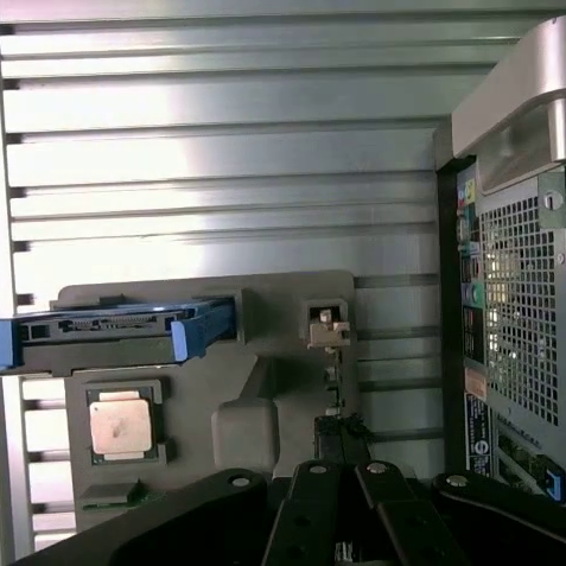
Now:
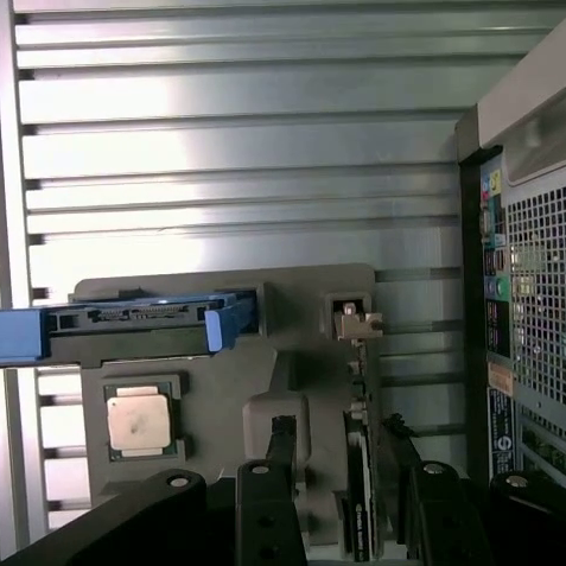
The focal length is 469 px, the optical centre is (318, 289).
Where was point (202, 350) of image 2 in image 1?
[169, 359]
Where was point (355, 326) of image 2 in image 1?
[324, 335]
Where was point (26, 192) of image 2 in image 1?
[11, 200]
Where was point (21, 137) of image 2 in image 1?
[6, 145]
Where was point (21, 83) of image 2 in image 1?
[6, 93]
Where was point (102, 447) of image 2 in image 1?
[85, 451]
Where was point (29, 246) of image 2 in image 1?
[13, 252]
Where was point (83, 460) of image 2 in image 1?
[66, 464]
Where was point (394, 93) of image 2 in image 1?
[373, 102]
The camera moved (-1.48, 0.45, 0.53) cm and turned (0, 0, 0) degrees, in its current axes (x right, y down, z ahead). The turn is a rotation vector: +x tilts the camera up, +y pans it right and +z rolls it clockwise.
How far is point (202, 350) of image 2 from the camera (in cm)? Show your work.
Match in image 1: (169, 359)
Lens distortion: small
Without the rotation = (169, 359) rotated by (0, 0, 0) degrees = (169, 359)
Disparity in x = 169 - 202 = -33 px
Pixels from centre = 169 - 318 = -149 px
Depth = (focal length × move right - pixels from centre × move ahead) / disparity = (469 × (-1.48) - (-149) × 0.53) / (-33) = (-694.12 - (-78.97)) / (-33) = -615.15 / (-33) = 18.6 cm
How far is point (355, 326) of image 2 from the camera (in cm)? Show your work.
Match in image 1: (324, 335)
Lens distortion: small
Without the rotation = (324, 335) rotated by (0, 0, 0) degrees = (324, 335)
Disparity in x = 324 - 355 = -31 px
Pixels from centre = 324 - 318 = 6 px
Depth = (focal length × move right - pixels from centre × move ahead) / disparity = (469 × (-1.48) - 6 × 0.53) / (-31) = (-694.12 - 3.18) / (-31) = -697.3 / (-31) = 22.5 cm
